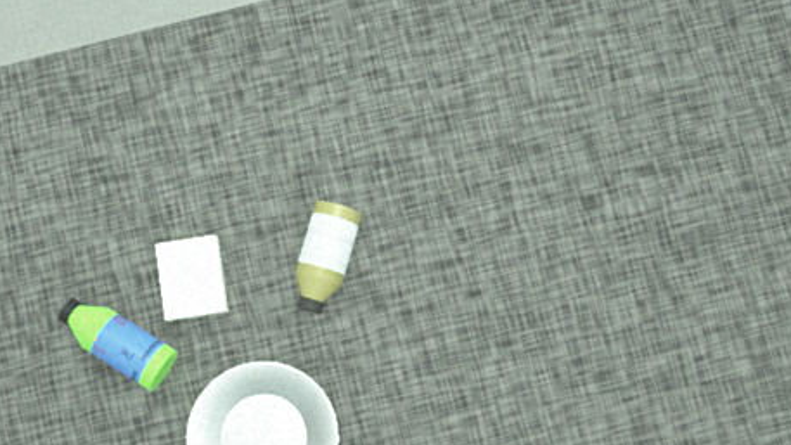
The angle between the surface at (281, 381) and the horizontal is 20°.
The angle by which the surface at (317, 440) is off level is 21°.
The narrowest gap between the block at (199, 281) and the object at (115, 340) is 0.9 in.
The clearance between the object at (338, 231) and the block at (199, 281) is 3.3 in.
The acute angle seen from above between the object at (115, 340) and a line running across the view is 32°.
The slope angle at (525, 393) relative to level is 0°.
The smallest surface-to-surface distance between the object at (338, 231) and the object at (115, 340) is 5.8 in.
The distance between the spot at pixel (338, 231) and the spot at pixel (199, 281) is 6.9 in.
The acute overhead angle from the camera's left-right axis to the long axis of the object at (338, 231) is 74°.
